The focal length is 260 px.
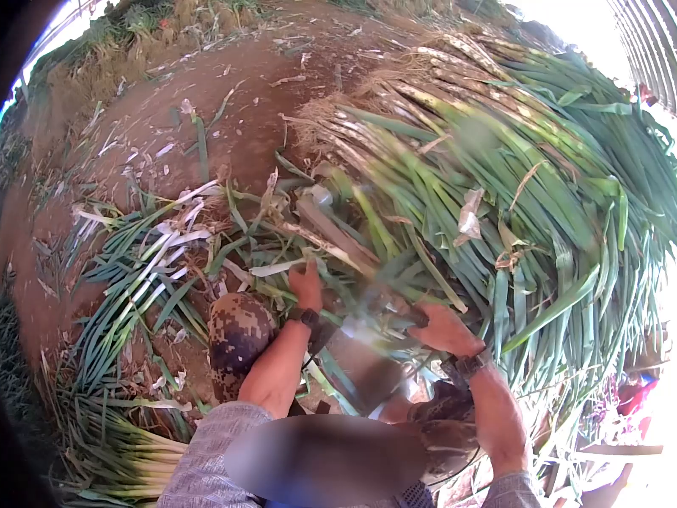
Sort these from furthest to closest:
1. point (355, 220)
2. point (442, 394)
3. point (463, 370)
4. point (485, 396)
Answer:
1. point (355, 220)
2. point (442, 394)
3. point (463, 370)
4. point (485, 396)

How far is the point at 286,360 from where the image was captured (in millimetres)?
390

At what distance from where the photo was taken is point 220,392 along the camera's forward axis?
0.365m

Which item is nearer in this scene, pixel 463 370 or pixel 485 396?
pixel 485 396

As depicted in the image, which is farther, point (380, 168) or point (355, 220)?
point (355, 220)

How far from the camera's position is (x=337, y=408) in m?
0.765

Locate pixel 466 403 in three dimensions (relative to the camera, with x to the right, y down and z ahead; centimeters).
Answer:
(22.6, 27.7, 37.8)

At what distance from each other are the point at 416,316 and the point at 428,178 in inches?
11.12

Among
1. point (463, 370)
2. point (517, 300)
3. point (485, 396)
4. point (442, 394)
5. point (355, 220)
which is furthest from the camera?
point (355, 220)

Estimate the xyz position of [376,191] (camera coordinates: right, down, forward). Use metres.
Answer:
(0.095, -0.159, 0.648)

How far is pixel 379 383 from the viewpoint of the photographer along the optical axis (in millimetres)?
791

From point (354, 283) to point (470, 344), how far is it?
0.545 meters

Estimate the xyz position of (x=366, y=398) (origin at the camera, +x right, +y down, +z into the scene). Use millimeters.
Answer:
(81, 480, 768)

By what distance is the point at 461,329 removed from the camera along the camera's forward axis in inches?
15.43

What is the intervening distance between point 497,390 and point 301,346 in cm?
34.4

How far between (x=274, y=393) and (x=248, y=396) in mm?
39

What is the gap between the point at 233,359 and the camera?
1.195ft

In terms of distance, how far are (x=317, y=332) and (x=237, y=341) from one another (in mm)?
175

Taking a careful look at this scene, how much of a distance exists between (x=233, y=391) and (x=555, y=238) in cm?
59.3

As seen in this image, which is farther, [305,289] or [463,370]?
[305,289]

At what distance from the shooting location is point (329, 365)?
820mm

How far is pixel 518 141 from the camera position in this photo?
14.34 inches

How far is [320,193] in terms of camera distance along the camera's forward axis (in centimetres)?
65.3
